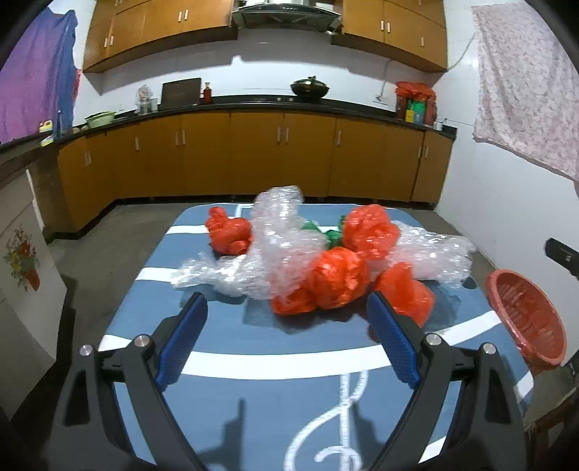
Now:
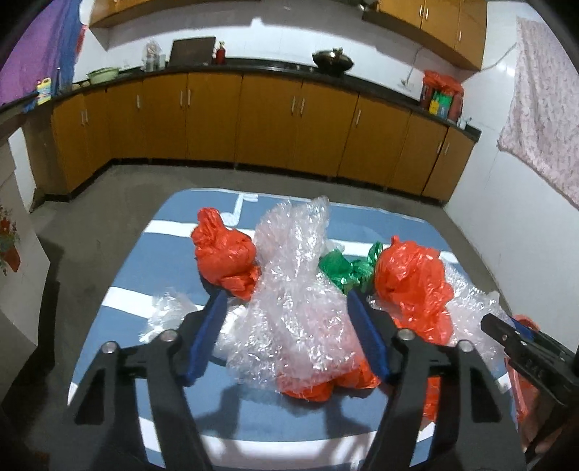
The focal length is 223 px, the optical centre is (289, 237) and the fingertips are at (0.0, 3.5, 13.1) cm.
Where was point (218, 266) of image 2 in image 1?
[226, 236]
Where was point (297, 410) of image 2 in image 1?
[289, 329]
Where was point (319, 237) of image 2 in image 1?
[292, 207]
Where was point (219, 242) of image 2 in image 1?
[226, 225]
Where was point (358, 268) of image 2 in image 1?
[330, 234]
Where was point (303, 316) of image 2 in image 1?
[284, 252]
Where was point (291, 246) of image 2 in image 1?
[272, 215]
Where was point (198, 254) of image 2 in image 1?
[212, 235]
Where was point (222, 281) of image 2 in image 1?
[229, 246]
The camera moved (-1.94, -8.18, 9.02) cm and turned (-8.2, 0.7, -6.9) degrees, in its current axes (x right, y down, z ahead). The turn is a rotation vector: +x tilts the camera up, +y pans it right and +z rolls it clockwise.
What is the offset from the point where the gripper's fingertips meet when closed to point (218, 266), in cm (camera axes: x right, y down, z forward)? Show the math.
Match in image 1: (226, 236)
Lens distortion: small
Corrected for the turn = (226, 236) rotated by (8.2, -0.7, 6.9) degrees = (225, 196)
Shift in y = 196 - 266 = -70 px
Pixels from centre = 196 - 237 = -41 px
Depth = (focal length * move down - pixels from centre * move ahead) / shift = (223 * (-8.18) - (-41) * 9.02) / (-70) = (-1824.14 - (-369.82)) / (-70) = -1454.32 / (-70) = 20.8 cm
Right of the camera: about -6.8 cm
Down from the camera: about 2.8 cm
From the fingertips = (right, down, depth) - fingertips = (-6.8, 2.8, 20.8) - (0.0, 3.5, 13.1) = (-6.8, -0.7, 7.7) cm
Would the fingertips close on that exact spot? no
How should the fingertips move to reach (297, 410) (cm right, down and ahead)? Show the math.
Match in image 1: (289, 329)
Lens distortion: too large to triangulate
Depth: about 14.9 cm
Right of the camera: about 0.7 cm
Down from the camera: about 14.9 cm
From the fingertips = (right, down, depth) - fingertips = (0.7, 14.9, 14.9) - (0.0, 3.5, 13.1) = (0.7, 11.4, 1.8) cm
Would the fingertips close on that exact spot? no
